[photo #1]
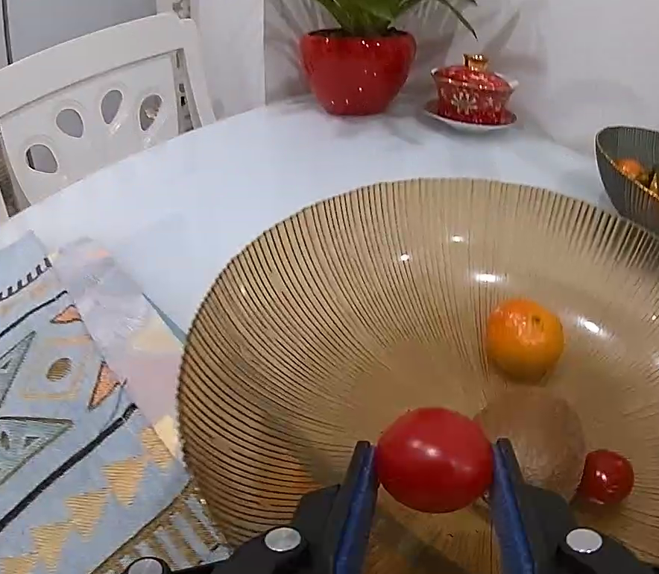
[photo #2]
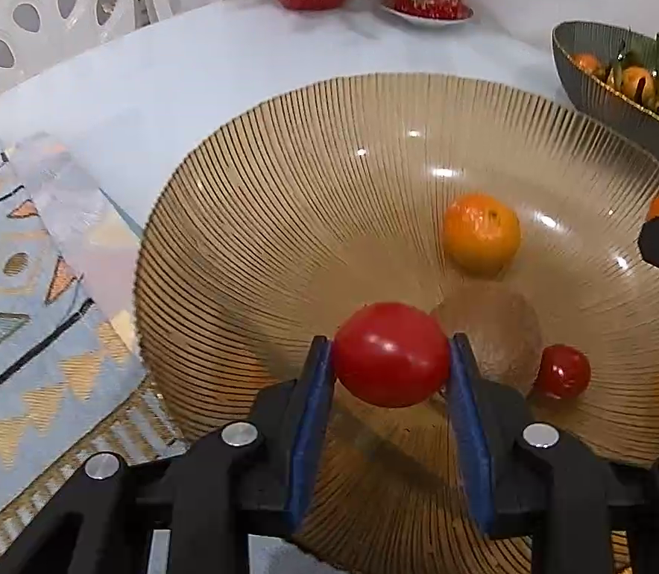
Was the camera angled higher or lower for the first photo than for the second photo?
Higher.
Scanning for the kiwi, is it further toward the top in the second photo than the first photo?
Yes.
